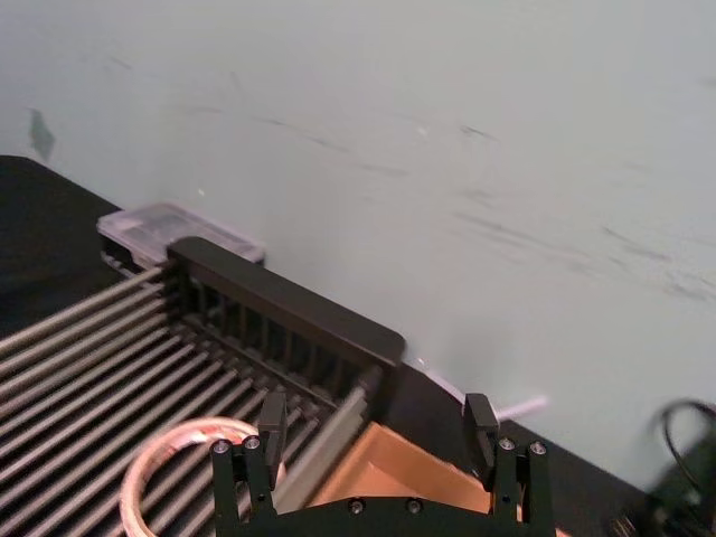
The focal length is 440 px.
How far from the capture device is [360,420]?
291 mm

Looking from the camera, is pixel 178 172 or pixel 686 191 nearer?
pixel 686 191

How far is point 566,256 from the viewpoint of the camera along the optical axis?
0.961 feet

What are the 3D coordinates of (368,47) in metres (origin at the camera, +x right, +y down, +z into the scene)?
(0.006, -0.164, 0.316)

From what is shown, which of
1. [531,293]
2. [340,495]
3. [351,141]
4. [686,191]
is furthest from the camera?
[351,141]

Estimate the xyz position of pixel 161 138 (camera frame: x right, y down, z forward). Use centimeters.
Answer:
(-22.3, -15.4, 49.2)

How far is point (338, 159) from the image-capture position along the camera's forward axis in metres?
0.37

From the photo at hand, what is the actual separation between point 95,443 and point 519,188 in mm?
332

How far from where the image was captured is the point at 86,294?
0.43 meters

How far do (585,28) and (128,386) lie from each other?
38.2 centimetres

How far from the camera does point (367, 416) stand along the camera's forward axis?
0.986 ft

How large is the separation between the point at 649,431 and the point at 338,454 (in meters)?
0.22

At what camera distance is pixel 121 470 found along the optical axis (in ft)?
0.90

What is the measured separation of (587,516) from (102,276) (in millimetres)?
487

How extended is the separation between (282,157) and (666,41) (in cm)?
29.0

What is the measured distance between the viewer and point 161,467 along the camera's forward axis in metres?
0.29

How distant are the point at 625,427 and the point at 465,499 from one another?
0.13 m

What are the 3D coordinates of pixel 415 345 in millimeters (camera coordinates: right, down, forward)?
(49, 63, 398)

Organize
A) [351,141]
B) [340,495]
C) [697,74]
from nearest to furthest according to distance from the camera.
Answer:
[697,74]
[340,495]
[351,141]

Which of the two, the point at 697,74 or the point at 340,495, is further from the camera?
the point at 340,495

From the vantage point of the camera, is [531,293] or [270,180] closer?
[531,293]

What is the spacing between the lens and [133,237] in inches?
17.48

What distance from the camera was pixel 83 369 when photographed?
0.33 metres
